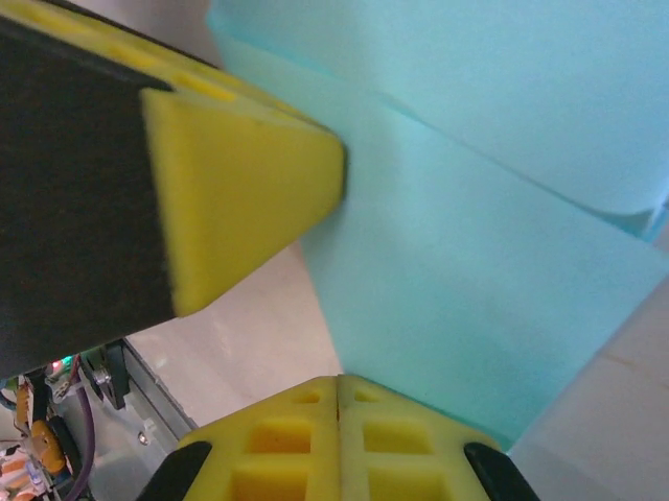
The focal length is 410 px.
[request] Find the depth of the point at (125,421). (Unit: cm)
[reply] Close to 31 cm.
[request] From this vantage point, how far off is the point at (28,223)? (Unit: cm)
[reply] I'd estimate 5 cm.
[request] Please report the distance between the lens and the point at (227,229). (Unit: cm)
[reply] 6 cm from the camera.
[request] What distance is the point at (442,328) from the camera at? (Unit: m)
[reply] About 0.08 m.
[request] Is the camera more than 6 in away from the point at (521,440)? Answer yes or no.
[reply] no
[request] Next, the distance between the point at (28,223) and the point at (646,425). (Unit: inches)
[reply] Roughly 4 in.
